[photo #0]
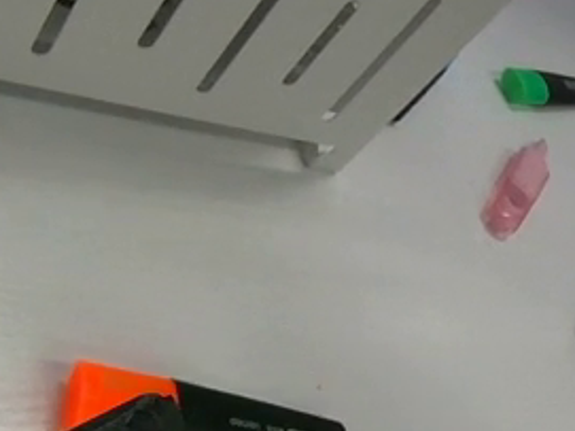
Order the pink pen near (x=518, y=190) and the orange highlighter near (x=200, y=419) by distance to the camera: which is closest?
the orange highlighter

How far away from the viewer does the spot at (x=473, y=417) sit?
about 14.9 in

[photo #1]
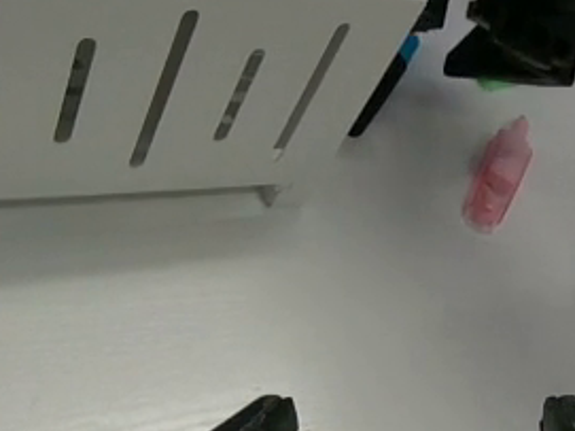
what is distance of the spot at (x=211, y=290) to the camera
about 14.4 in

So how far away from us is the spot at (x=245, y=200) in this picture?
about 16.0 in

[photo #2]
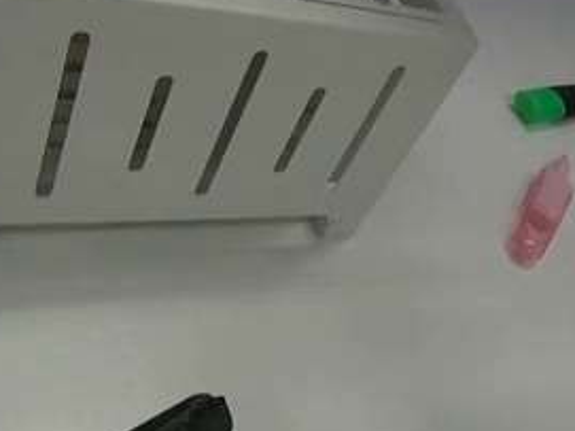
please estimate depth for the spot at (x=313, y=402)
about 14.0 in

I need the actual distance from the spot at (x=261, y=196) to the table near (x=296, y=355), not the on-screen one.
about 2.8 in

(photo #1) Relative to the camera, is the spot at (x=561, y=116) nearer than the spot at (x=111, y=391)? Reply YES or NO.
NO

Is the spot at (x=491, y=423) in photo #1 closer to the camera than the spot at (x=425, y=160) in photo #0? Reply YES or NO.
YES

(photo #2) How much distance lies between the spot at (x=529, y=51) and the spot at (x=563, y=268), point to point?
about 8.6 in

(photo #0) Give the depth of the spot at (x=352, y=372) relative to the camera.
about 13.9 in

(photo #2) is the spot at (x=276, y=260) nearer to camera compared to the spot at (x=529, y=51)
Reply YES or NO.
YES

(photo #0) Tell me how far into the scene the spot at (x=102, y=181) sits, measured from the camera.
about 13.4 in

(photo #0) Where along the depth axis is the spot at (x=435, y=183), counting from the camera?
about 18.3 in

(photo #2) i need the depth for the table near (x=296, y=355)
about 14.5 in

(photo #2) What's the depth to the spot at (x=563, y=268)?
about 18.9 in

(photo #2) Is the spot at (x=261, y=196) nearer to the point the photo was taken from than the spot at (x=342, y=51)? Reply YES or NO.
NO

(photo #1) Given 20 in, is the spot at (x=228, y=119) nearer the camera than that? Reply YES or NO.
YES

